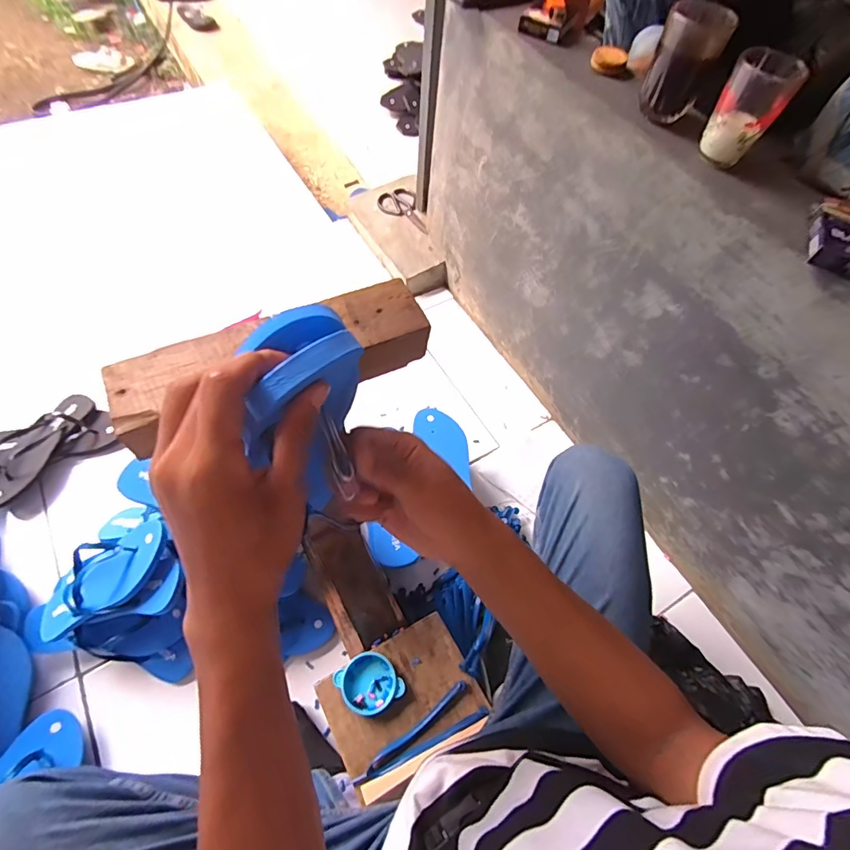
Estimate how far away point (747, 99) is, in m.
0.47
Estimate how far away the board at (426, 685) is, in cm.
61.4
